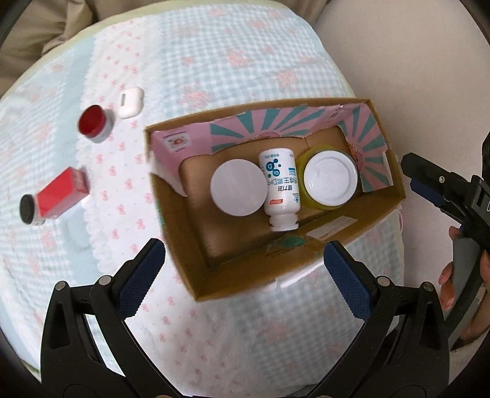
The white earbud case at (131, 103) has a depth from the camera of 9.3 inches.
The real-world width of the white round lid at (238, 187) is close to 2.6 inches.
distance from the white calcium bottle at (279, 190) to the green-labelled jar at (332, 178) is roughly 2.9 inches
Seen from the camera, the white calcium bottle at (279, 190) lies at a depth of 9.0 inches.
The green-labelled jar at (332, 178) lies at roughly 8.8 inches from the camera.
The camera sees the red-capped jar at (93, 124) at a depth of 8.7 inches.
